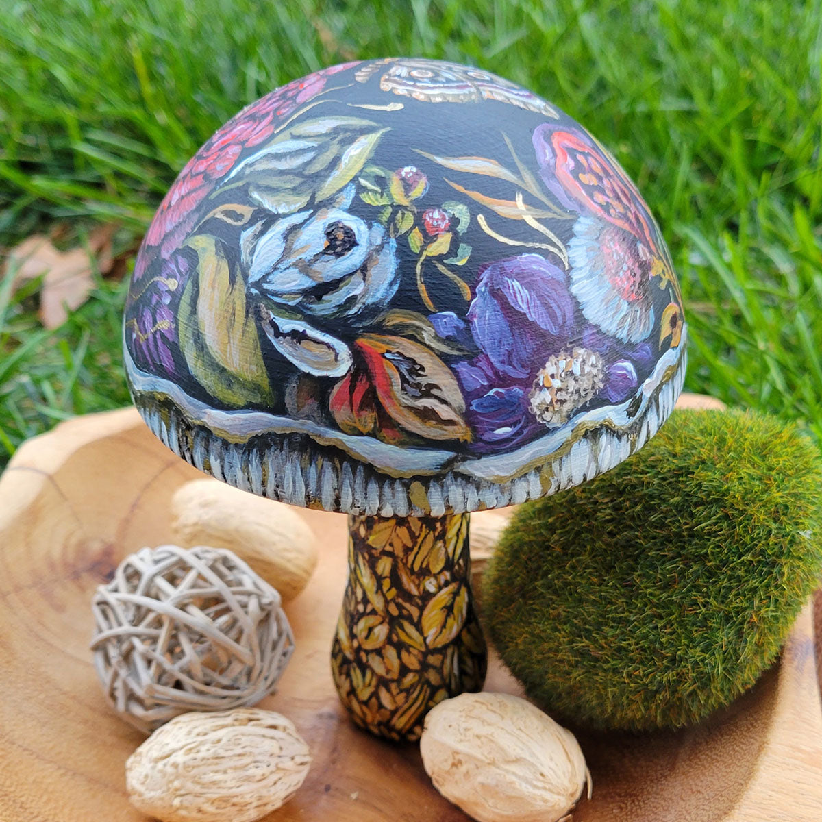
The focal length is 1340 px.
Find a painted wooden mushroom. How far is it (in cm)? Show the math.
Position in the image: (406, 334)
Endpoints: (396, 63), (416, 734)
Size in the image = √((416 - 396)² + (734 - 63)²) = 671 px
Physical size ≈ 13.1 cm
Depth = focal length × physical size / size in the image = 1340 × 13.1 / 671 = 26.2 cm
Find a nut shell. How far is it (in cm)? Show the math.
Position in the image: (246, 531)
Endpoints: (174, 494), (314, 566)
Size in the image = √((314 - 174)² + (566 - 494)²) = 157 px
Physical size ≈ 4.2 cm
Depth = focal length × physical size / size in the image = 1340 × 4.2 / 157 = 35.8 cm
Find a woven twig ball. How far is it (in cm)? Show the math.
Position in the image: (186, 633)
Endpoints: (91, 645), (287, 624)
Size in the image = √((287 - 91)² + (645 - 624)²) = 197 px
Physical size ≈ 4.7 cm
Depth = focal length × physical size / size in the image = 1340 × 4.7 / 197 = 32.0 cm
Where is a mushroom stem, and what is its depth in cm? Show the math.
Position in the image: (407, 622)
Endpoints: (394, 739), (416, 517)
Size in the image = √((416 - 394)² + (739 - 517)²) = 223 px
Physical size ≈ 5.4 cm
Depth = focal length × physical size / size in the image = 1340 × 5.4 / 223 = 32.4 cm
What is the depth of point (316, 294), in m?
0.255
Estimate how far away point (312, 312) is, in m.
0.255
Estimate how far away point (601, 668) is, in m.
0.305
